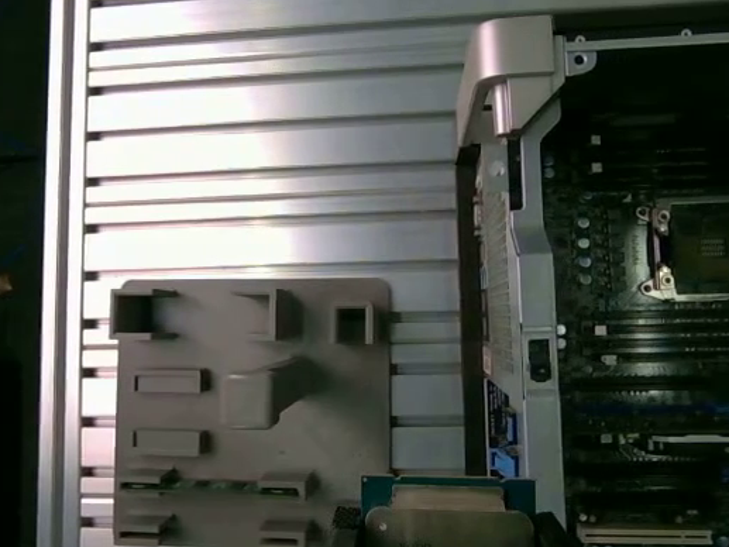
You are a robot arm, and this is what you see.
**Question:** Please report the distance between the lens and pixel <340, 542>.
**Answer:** 5 in

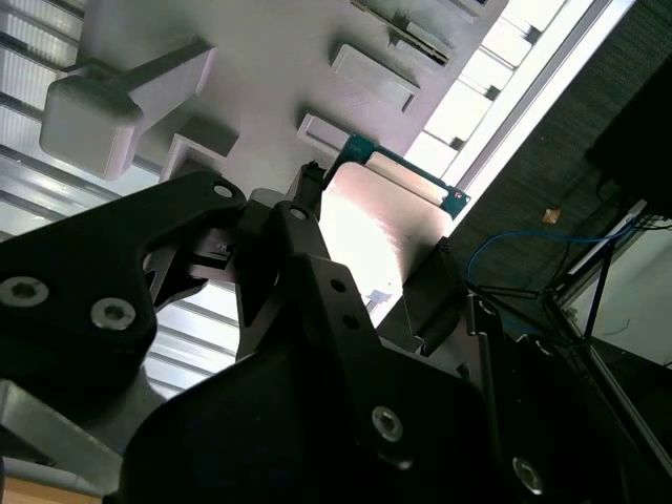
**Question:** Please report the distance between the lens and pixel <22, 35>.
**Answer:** 10 in

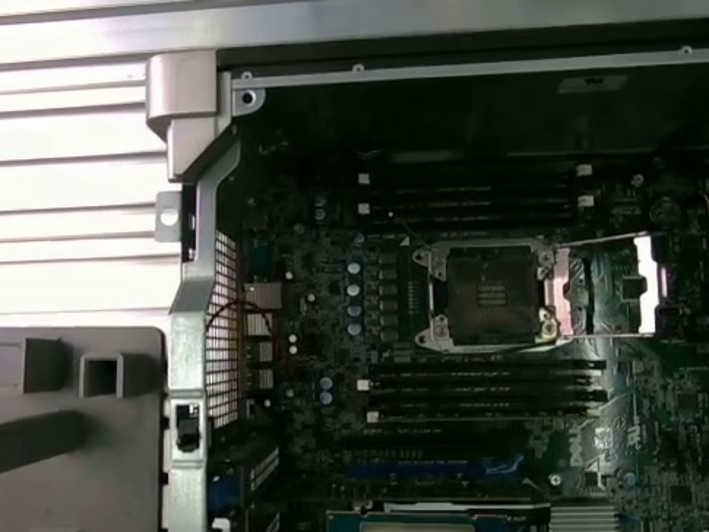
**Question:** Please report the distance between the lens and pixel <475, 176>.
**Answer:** 15 in

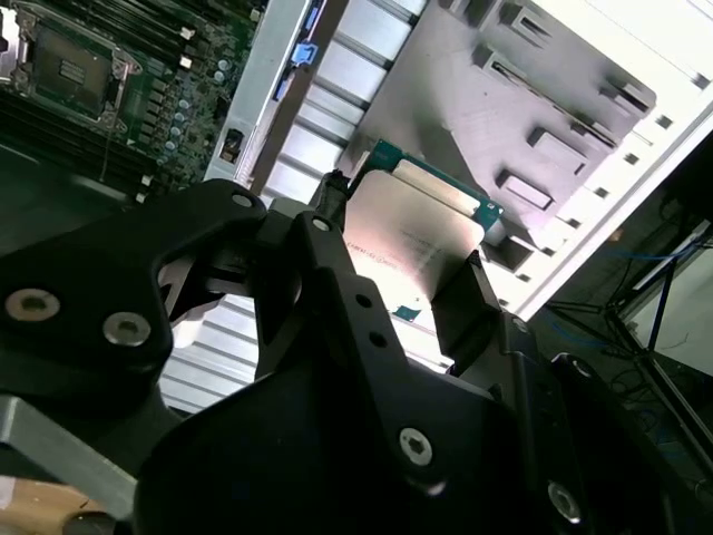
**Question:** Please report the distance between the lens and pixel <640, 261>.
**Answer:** 56 in

